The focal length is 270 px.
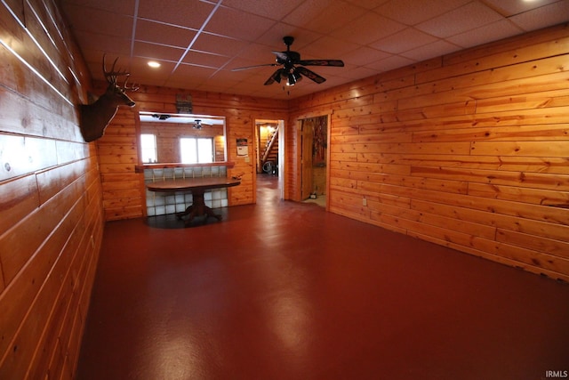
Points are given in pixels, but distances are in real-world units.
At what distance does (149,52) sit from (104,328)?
3197 millimetres

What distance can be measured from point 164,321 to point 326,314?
4.36ft

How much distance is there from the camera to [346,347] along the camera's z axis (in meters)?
1.87

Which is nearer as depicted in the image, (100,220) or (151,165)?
(100,220)

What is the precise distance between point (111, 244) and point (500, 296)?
15.5 feet

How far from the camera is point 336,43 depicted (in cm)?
320

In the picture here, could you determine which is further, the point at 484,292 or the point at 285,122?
the point at 285,122

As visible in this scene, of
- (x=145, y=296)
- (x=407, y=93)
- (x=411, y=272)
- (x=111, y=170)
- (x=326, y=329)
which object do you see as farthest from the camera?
(x=111, y=170)

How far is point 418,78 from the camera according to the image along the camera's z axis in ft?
12.8

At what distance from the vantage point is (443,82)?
11.9 feet

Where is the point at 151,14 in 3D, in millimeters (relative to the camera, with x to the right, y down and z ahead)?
(-1255, -1654, 2508)

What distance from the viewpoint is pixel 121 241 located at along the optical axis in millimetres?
3930

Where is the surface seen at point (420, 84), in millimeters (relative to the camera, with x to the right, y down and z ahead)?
(1987, -1551, 3893)

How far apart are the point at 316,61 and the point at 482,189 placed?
257cm

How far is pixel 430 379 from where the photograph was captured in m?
1.61

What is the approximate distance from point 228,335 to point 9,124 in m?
1.77

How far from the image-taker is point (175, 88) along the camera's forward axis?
211 inches

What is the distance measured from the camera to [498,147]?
3.15m

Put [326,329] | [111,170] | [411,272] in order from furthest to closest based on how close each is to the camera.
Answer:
[111,170] > [411,272] > [326,329]

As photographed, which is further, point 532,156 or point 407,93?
point 407,93

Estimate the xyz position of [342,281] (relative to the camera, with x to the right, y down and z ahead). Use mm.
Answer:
(606, 954, 2766)

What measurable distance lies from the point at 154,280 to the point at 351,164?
3864 mm

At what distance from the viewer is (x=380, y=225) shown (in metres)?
4.69
